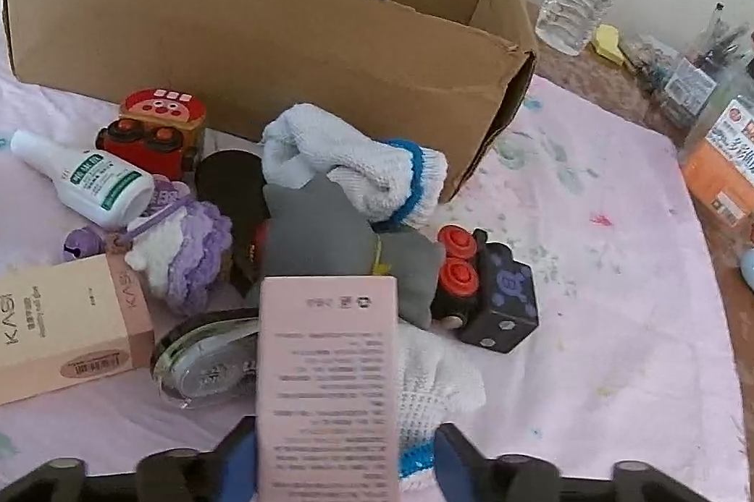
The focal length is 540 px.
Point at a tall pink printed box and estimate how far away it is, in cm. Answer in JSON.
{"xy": [327, 391], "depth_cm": 12.9}
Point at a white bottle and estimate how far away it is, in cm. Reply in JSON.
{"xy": [94, 181], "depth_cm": 21.8}
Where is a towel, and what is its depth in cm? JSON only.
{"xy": [346, 158], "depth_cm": 21.5}
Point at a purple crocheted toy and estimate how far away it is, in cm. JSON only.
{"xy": [187, 251], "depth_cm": 19.0}
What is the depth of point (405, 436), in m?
0.18
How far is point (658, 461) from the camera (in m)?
0.23
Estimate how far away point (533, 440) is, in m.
0.22
